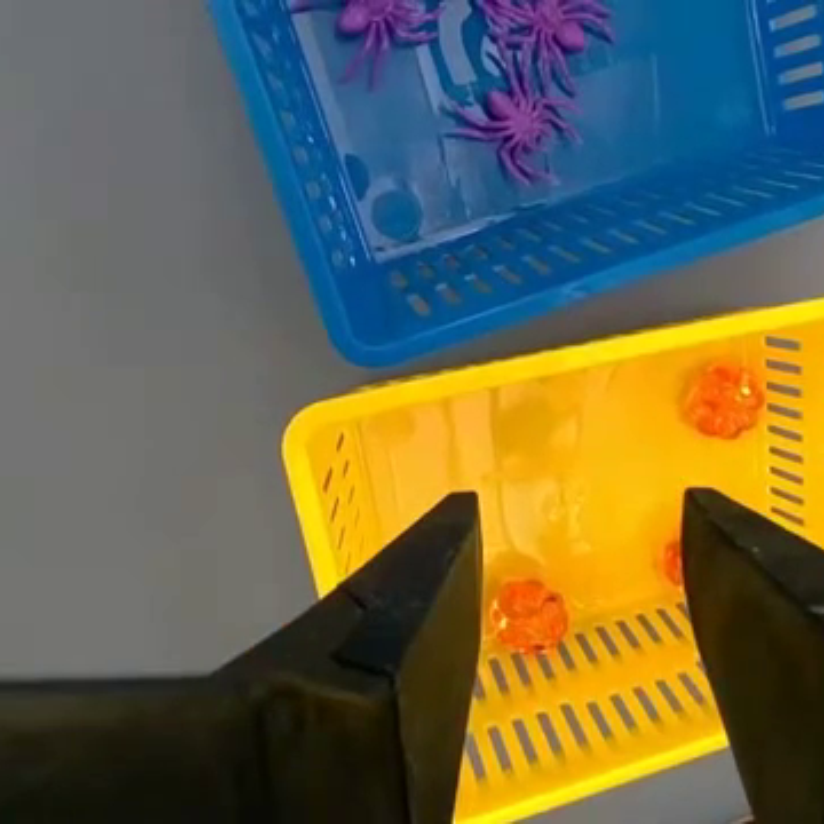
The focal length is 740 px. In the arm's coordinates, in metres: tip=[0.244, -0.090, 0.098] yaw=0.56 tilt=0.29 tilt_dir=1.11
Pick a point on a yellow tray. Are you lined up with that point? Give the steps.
Yellow tray: pixel (548, 431)
Spot straight below the gripper: (450, 401)
Gap right in the image ≈ 0.029 m
Gap up in the image ≈ -0.011 m
Image right, in the arm's axes = (cos(yaw), sin(yaw)) = (cos(0.56), sin(0.56)) = (0.847, 0.531)
Image up, in the arm's axes = (-sin(yaw), cos(yaw)) = (-0.531, 0.847)
Move = gap right · image right + gap up · image up = 0.029 · (0.847, 0.531) + (-0.011) · (-0.531, 0.847) = (0.030, 0.006) m
New position = tip + move = (0.244, -0.090) + (0.030, 0.006) = (0.274, -0.084) m
Distance to move = √(0.030² + 0.006²) = 0.031 m
Lined up (within 0.02 m)? 0.031 ≥ 0.02, so no
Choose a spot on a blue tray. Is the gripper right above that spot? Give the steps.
Blue tray: pixel (777, 106)
Spot straight below the gripper: (450, 401)
Gap right in the image ≈ 0.093 m
Gap up in the image ≈ 0.081 m
Image right, in the arm's axes = (cos(yaw), sin(yaw)) = (cos(0.56), sin(0.56)) = (0.847, 0.531)
Image up, in the arm's axes = (-sin(yaw), cos(yaw)) = (-0.531, 0.847)
Move = gap right · image right + gap up · image up = 0.093 · (0.847, 0.531) + 0.081 · (-0.531, 0.847) = (0.036, 0.118) m
New position = tip + move = (0.244, -0.090) + (0.036, 0.118) = (0.280, 0.028) m
Distance to move = √(0.036² + 0.118²) = 0.123 m
Lined up (within 0.02 m)? 0.123 ≥ 0.02, so no
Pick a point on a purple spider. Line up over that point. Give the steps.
Purple spider: pixel (527, 117)
Spot straight below the gripper: (450, 401)
Gap right in the image ≈ 0.021 m
Gap up in the image ≈ 0.074 m
Image right, in the arm's axes = (cos(yaw), sin(yaw)) = (cos(0.56), sin(0.56)) = (0.847, 0.531)
Image up, in the arm's axes = (-sin(yaw), cos(yaw)) = (-0.531, 0.847)
Move = gap right · image right + gap up · image up = 0.021 · (0.847, 0.531) + 0.074 · (-0.531, 0.847) = (-0.022, 0.074) m
New position = tip + move = (0.244, -0.090) + (-0.022, 0.074) = (0.222, -0.016) m
Distance to move = √((-0.022)² + 0.074²) = 0.077 m
Lined up before moving (within 0.02 m)? 0.077 ≥ 0.02, so no
